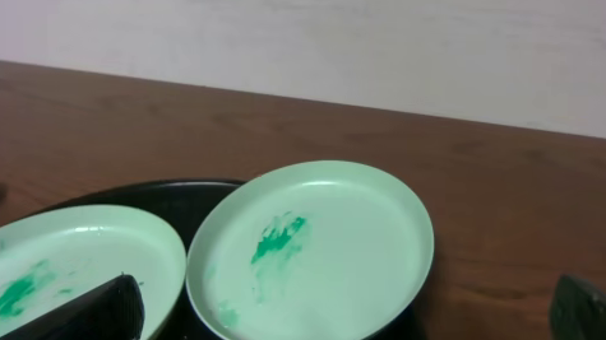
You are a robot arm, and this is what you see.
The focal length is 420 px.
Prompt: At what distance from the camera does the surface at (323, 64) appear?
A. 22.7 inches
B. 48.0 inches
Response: A

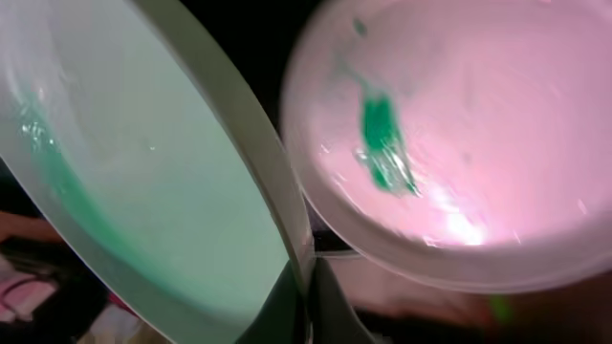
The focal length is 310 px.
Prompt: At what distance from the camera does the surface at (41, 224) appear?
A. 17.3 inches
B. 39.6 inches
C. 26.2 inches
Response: A

